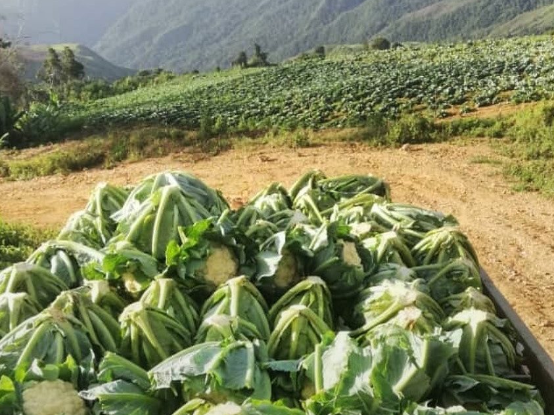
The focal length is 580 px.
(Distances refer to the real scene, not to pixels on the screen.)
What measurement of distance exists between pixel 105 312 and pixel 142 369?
39 centimetres

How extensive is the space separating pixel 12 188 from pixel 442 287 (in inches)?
420

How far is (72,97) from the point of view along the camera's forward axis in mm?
45837

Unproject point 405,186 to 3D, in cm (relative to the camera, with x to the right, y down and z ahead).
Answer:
(222, -37, 999)

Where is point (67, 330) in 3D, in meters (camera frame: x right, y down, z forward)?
(-0.82, 0.48, 2.29)

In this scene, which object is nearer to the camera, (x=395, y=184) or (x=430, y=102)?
(x=395, y=184)

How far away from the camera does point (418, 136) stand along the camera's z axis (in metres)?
12.8

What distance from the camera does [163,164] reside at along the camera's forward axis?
12.8m

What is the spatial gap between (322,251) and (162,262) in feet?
2.54

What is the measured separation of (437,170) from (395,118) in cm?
630

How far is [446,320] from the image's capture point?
2.56 m

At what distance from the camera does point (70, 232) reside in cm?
333

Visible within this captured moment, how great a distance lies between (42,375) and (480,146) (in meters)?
11.3

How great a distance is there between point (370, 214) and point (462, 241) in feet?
2.05

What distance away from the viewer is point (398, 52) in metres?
38.4

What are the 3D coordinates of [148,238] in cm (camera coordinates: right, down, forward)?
(-63, 15, 288)

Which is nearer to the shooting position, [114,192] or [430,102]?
[114,192]

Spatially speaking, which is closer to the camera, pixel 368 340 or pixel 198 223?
pixel 368 340

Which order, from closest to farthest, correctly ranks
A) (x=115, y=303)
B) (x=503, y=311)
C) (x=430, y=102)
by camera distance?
(x=115, y=303) → (x=503, y=311) → (x=430, y=102)

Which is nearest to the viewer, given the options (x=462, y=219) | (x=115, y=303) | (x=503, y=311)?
(x=115, y=303)

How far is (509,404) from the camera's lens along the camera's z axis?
2.12m

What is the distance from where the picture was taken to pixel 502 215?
8.60 meters

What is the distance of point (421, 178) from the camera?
10.3 meters
